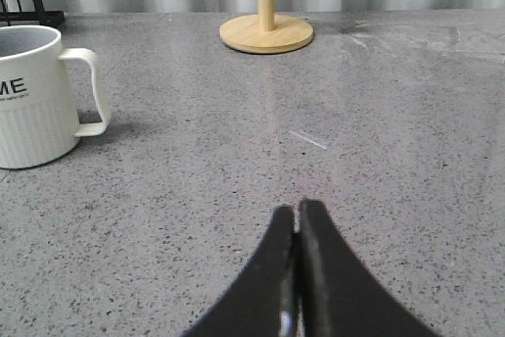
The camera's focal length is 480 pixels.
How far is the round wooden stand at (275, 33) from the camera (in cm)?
64.2
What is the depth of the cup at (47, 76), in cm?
39.2
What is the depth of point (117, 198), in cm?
35.7
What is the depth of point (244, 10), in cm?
78.9
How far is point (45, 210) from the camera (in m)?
0.347
